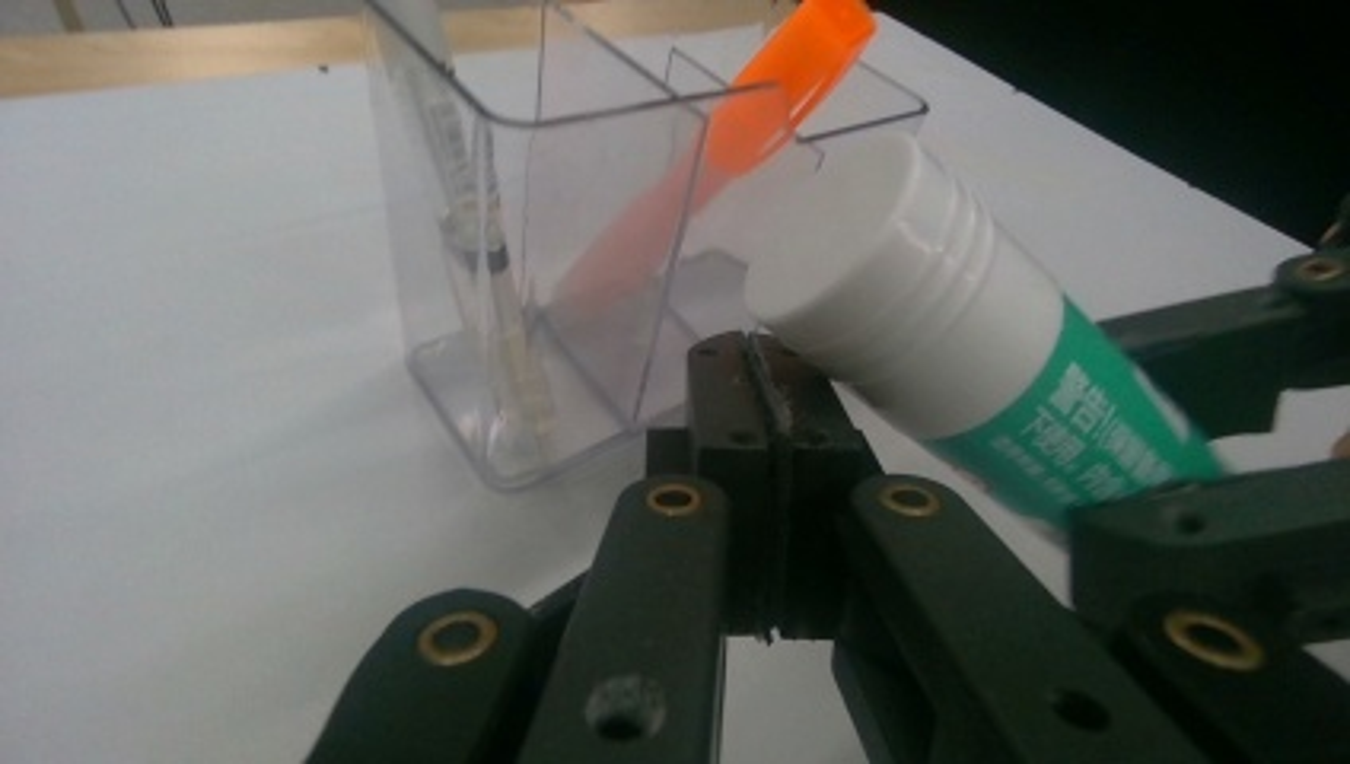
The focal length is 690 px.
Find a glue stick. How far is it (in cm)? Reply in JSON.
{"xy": [896, 291], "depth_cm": 7.9}
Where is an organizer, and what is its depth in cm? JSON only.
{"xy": [533, 132], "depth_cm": 10.8}
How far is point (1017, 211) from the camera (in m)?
0.340
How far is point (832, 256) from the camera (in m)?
0.079
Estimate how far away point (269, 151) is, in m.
0.263
